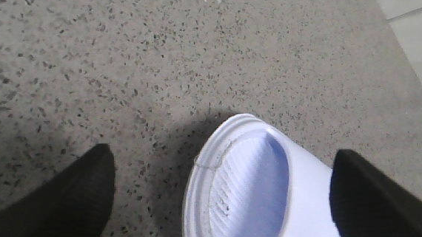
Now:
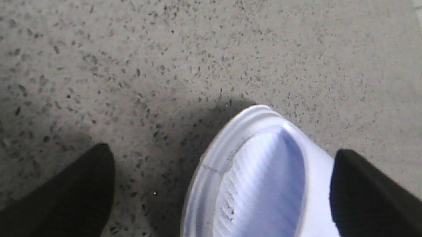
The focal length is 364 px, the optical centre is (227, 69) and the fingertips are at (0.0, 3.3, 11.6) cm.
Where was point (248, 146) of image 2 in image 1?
[236, 148]
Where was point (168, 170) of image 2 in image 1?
[168, 176]
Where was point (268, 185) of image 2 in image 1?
[258, 185]
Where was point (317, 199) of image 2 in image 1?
[301, 193]
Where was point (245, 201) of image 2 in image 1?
[239, 199]
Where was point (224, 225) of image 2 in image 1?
[221, 219]
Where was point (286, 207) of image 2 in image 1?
[275, 202]
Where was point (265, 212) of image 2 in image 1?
[257, 209]
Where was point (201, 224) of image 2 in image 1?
[198, 214]
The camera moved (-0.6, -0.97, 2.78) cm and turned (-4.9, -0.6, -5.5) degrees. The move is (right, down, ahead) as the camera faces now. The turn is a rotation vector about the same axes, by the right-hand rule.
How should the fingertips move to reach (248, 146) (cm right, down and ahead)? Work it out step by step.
Match in image 1: (236, 148)
Lens distortion: small
Corrected for the turn = (236, 148) rotated by (4.9, 0.6, 5.5) degrees = (234, 117)
Parallax in y = 117 - 146 = -29 px
Pixels from centre = 117 - 69 = 48 px
Depth = (focal length * move down - pixels from centre * move ahead) / parallax = (364 * (-0.97) - 48 * 2.78) / (-29) = (-353.08 - 133.44) / (-29) = -486.52 / (-29) = 16.8 cm
Right of the camera = (x - centre x) * depth / focal length = (248 - 227) * 16.8 / 364 = 1.0 cm
Down from the camera = (y - centre y) * depth / focal length = (146 - 69) * 16.8 / 364 = 3.6 cm
From the fingertips = (right, down, depth) - fingertips = (1.0, 3.6, 16.8) - (0.0, 3.3, 11.6) = (1.0, 0.3, 5.2) cm
Would closing now pinch that exact spot? no
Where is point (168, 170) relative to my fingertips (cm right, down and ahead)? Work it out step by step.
Match in image 1: (168, 176)
Lens distortion: small
Corrected for the turn = (168, 176) rotated by (4.9, 0.6, 5.5) degrees = (165, 137)
Parallax in y = 137 - 170 = -33 px
Pixels from centre = 137 - 69 = 68 px
Depth = (focal length * move down - pixels from centre * move ahead) / parallax = (364 * (-0.97) - 68 * 2.78) / (-33) = (-353.08 - 189.04) / (-33) = -542.12 / (-33) = 16.4 cm
Right of the camera = (x - centre x) * depth / focal length = (168 - 227) * 16.4 / 364 = -2.7 cm
Down from the camera = (y - centre y) * depth / focal length = (170 - 69) * 16.4 / 364 = 4.6 cm
From the fingertips = (right, down, depth) - fingertips = (-2.7, 4.6, 16.4) - (0.0, 3.3, 11.6) = (-2.7, 1.3, 4.8) cm
Would closing now pinch that exact spot? no
